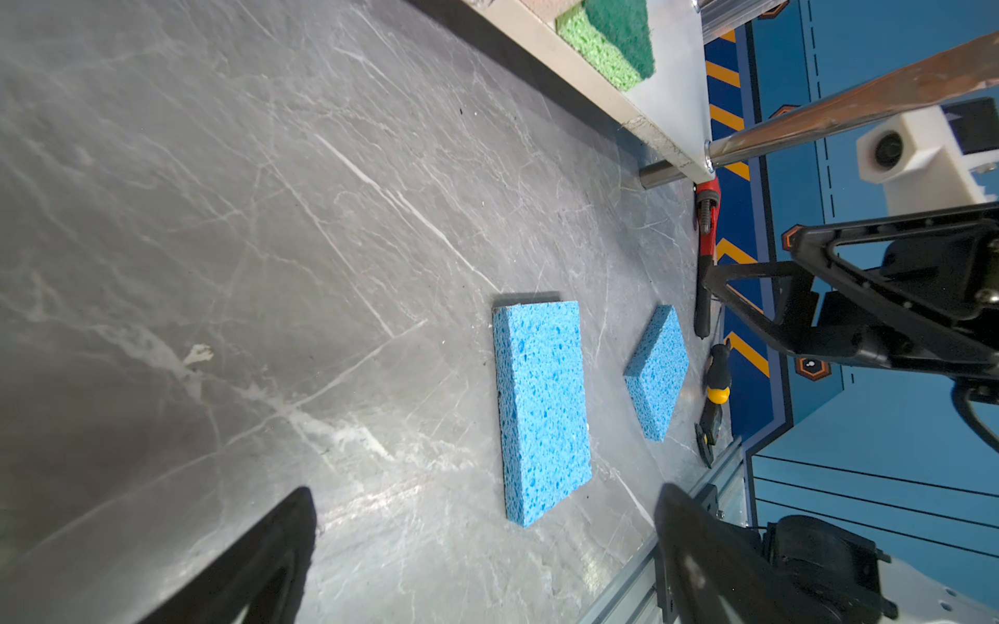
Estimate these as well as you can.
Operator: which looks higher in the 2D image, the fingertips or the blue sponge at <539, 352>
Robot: the blue sponge at <539, 352>
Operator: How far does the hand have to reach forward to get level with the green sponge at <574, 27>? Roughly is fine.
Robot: roughly 13 cm
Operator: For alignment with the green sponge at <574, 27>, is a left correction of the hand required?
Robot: no
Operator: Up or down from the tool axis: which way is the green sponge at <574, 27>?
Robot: up
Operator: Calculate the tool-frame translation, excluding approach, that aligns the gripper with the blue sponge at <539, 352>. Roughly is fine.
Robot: 3 cm right and 4 cm down
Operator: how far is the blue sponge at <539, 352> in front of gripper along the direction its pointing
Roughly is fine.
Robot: roughly 12 cm
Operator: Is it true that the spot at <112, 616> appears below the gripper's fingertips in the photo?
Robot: yes
